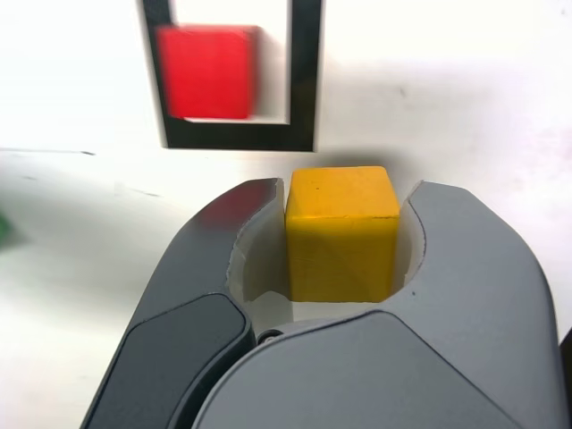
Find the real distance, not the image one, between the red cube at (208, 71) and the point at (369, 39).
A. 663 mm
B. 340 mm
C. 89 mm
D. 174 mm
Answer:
C
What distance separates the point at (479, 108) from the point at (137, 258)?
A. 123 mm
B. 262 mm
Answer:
B
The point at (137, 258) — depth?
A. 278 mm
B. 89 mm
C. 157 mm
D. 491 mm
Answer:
A
